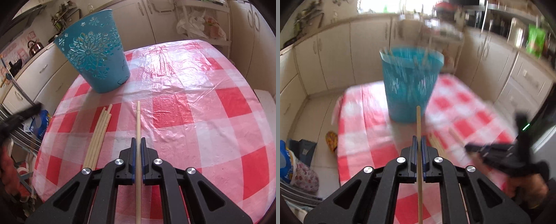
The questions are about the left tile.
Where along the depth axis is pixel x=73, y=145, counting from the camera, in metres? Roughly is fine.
0.16 m.
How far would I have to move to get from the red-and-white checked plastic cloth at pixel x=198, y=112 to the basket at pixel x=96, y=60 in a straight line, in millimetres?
182 mm.
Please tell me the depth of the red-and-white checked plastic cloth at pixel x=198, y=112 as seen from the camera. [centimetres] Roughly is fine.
13 cm.
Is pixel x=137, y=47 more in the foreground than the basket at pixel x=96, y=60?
No.
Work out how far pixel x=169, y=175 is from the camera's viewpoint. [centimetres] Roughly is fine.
6 cm.
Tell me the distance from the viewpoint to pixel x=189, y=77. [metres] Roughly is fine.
0.17 m.
